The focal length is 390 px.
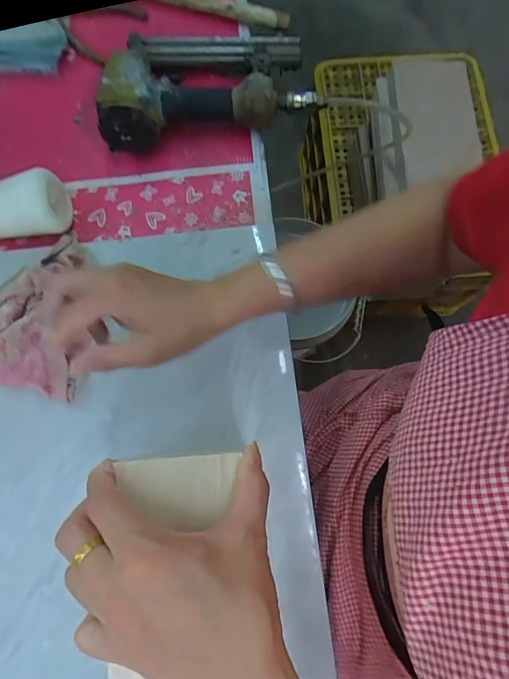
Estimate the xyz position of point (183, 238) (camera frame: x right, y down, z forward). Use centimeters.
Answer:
(-7.8, -11.1, 42.8)

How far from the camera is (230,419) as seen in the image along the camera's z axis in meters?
0.378

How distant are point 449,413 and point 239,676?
162 mm

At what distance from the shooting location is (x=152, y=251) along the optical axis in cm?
42.9

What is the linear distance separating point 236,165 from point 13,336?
0.306m

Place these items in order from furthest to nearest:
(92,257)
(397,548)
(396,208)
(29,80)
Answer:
1. (29,80)
2. (92,257)
3. (396,208)
4. (397,548)

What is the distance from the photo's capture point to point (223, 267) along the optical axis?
432mm

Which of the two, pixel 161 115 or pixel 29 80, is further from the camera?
pixel 29 80

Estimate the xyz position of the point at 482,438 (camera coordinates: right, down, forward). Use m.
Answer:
(0.108, 0.047, 0.184)

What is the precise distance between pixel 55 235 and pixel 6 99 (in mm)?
229

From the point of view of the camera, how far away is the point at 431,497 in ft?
0.645

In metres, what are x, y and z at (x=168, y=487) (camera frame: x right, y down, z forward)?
(-0.056, 0.097, 0.253)

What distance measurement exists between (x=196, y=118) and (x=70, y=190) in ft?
0.555

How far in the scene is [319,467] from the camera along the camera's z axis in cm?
41.9

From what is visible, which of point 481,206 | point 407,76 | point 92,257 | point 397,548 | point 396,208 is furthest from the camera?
point 407,76

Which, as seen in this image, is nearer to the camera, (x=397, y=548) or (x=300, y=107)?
(x=397, y=548)

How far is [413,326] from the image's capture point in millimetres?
843

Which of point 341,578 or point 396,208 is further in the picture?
point 341,578

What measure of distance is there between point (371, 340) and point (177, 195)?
709 millimetres

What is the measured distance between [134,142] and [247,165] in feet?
0.423

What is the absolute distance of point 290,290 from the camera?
1.018 feet

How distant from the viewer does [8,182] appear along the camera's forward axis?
0.395m

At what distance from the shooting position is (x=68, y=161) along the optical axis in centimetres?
48.0
